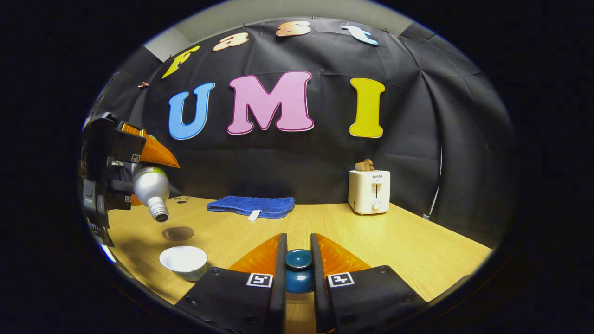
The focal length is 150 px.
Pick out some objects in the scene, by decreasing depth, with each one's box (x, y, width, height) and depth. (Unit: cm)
- blue letter U: [169, 82, 46, 58], 58.1 cm
- yellow letter I: [349, 78, 36, 60], 56.7 cm
- pink letter M: [227, 71, 87, 64], 55.9 cm
- blue towel: [207, 196, 88, 23], 55.3 cm
- white toaster: [348, 170, 42, 44], 45.6 cm

